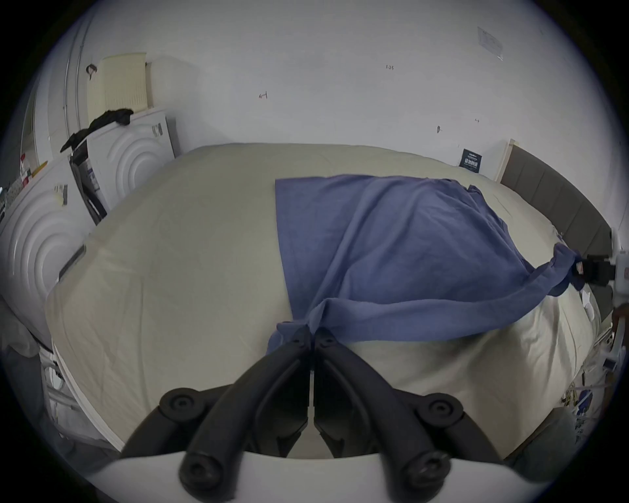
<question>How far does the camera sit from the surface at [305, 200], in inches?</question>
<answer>14.4 in</answer>
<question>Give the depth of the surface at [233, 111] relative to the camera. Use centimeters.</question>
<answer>78.7 cm</answer>
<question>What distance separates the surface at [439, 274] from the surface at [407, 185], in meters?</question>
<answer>0.293 m</answer>
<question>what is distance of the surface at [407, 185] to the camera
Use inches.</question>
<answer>17.1 in</answer>
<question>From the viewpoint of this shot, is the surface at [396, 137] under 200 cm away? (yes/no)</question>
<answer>Yes</answer>
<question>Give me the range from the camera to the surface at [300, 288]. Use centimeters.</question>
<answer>22.7 cm</answer>
